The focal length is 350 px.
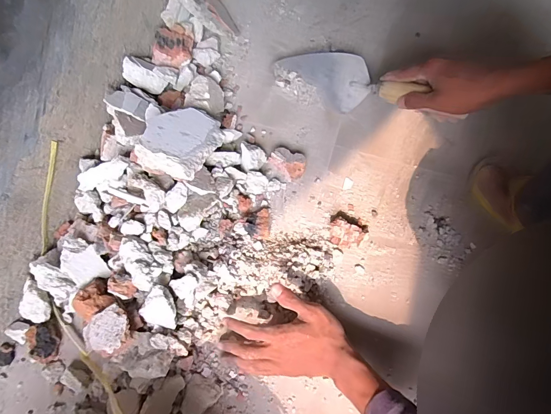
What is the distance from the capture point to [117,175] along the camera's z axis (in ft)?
1.585

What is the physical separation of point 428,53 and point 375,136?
20.2cm

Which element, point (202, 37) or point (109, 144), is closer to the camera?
point (109, 144)

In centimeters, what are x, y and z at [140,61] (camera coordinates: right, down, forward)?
(-20.6, -22.3, 52.9)

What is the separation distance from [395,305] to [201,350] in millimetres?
265

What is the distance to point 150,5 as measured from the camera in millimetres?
552

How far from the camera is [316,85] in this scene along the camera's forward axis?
55.8 centimetres

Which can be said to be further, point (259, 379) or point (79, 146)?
point (79, 146)

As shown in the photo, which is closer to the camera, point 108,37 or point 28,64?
point 28,64

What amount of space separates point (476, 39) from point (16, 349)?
0.872 meters

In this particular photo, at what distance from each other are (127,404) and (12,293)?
0.210 m

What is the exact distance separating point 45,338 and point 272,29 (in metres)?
0.586

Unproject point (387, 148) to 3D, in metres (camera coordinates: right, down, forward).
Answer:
(0.176, -0.091, 0.541)

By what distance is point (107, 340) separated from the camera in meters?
0.401

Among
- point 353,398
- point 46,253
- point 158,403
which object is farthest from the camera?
point 46,253

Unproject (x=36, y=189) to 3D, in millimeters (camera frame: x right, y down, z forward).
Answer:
(-306, -22, 445)

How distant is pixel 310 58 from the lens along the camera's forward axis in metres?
0.549

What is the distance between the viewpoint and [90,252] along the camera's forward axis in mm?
462

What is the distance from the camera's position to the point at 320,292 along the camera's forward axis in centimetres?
47.2

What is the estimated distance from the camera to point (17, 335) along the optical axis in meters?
0.459

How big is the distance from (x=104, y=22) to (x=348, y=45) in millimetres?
383

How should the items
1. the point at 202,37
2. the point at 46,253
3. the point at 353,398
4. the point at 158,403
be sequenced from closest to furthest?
the point at 353,398, the point at 158,403, the point at 46,253, the point at 202,37

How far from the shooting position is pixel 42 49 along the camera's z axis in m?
0.391
